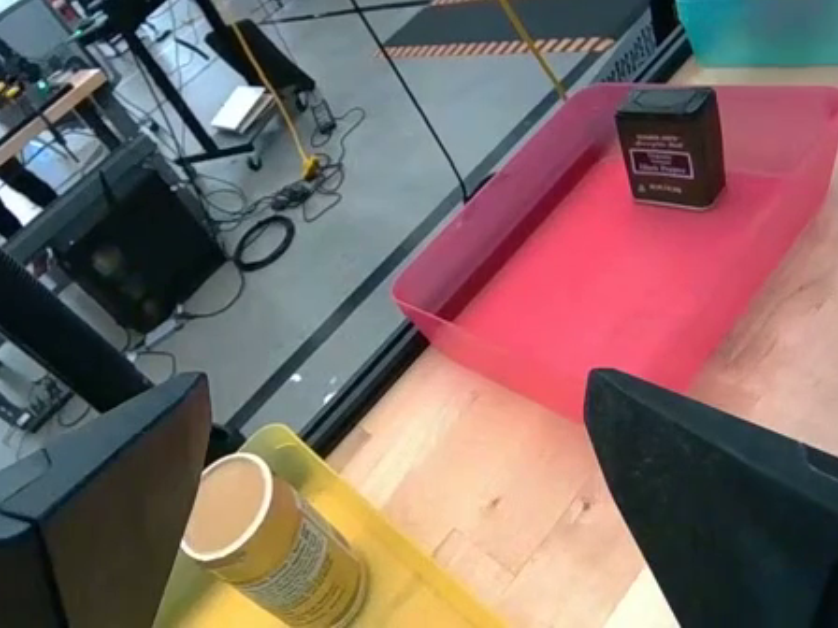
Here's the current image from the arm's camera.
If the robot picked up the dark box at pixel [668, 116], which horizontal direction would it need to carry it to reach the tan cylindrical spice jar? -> left
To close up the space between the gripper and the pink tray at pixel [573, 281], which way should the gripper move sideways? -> right
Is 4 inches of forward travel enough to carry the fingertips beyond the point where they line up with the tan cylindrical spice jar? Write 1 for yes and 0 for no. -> 0
